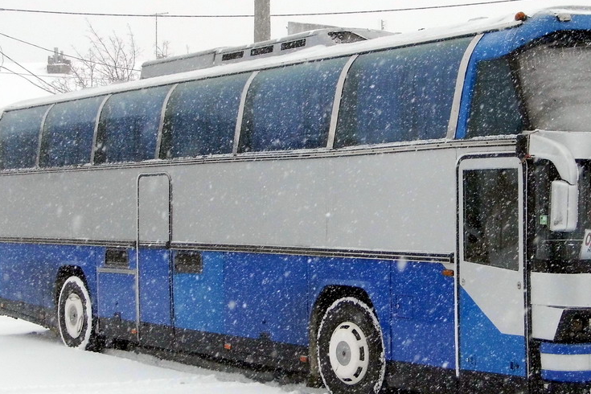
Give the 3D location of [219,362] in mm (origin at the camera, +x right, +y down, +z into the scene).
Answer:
(-945, 2051, 14192)

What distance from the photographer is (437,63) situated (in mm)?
9578

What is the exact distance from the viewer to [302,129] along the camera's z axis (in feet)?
36.6

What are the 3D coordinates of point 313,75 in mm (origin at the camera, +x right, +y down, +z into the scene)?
(182, -1199, 11172)

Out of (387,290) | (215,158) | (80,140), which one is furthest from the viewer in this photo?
(80,140)

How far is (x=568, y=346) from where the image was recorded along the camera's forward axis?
8209 mm

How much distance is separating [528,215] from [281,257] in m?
3.65

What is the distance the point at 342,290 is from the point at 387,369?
40.5 inches

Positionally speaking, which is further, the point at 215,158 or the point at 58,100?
the point at 58,100

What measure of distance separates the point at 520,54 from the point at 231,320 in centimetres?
500

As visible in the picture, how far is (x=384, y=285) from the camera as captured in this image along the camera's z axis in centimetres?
1002

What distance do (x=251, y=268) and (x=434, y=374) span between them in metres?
3.13

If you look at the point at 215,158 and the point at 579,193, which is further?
the point at 215,158

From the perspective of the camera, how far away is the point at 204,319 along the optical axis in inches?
504

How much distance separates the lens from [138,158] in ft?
46.0

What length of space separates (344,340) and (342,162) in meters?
1.65

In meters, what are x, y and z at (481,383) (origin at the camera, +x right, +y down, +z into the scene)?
(1.47, 1.48, 8.92)

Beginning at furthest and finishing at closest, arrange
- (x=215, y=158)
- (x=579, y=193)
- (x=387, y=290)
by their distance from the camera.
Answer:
(x=215, y=158)
(x=387, y=290)
(x=579, y=193)

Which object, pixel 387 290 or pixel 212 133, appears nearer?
pixel 387 290

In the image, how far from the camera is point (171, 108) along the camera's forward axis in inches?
532

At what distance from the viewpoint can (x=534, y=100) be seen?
8465 millimetres

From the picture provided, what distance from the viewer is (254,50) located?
12952 millimetres

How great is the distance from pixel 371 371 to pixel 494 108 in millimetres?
2804
